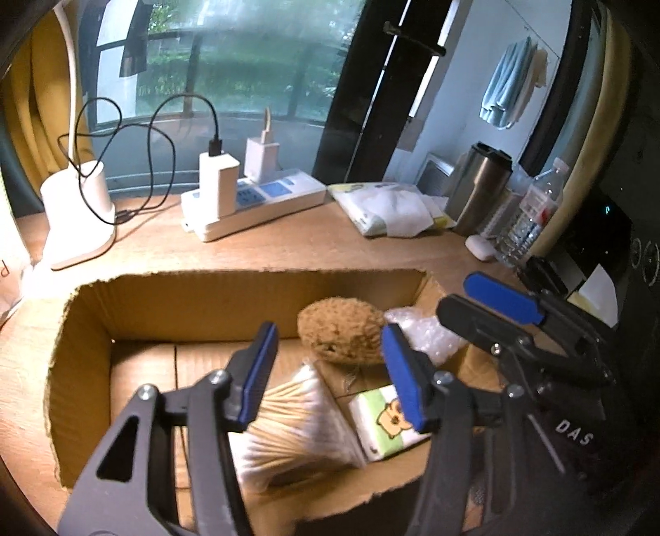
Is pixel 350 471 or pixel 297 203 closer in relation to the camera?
pixel 350 471

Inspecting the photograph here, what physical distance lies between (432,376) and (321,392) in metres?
0.087

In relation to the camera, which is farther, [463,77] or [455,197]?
[463,77]

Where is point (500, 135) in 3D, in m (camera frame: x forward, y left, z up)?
(1.527, -1.448, 1.095)

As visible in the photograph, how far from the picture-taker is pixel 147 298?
0.126m

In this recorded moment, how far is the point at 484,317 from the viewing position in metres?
0.103

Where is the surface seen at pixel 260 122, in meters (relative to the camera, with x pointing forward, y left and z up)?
(0.379, 0.117, 0.251)

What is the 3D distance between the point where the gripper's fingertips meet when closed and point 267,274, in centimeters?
4.9

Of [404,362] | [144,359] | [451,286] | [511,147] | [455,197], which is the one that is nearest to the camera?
[404,362]

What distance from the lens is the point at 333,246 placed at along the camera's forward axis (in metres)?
0.296

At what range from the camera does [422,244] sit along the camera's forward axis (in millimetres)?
351

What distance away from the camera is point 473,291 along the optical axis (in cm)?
14.8

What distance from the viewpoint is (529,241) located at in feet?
1.058

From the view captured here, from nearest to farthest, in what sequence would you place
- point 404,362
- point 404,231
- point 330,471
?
point 404,362
point 330,471
point 404,231

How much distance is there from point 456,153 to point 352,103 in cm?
226.3

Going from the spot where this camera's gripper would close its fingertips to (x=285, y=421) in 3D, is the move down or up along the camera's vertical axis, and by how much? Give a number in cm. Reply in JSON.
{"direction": "down", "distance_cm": 5.1}

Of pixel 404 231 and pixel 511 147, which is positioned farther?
pixel 511 147

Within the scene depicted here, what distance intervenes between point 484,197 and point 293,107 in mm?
366

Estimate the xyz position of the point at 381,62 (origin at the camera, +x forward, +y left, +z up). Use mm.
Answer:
(332, -96, 359)

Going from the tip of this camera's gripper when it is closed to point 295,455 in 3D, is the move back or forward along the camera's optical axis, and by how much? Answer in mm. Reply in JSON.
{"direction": "back", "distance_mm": 25}

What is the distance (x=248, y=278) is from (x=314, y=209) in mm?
219

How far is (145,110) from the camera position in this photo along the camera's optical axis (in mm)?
261

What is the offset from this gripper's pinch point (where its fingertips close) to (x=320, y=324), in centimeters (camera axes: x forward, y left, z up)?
(1.7, 0.4, 0.0)

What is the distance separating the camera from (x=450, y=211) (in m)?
0.407

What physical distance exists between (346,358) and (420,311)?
85mm

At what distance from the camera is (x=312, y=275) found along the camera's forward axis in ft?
0.518

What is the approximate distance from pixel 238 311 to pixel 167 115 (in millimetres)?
357
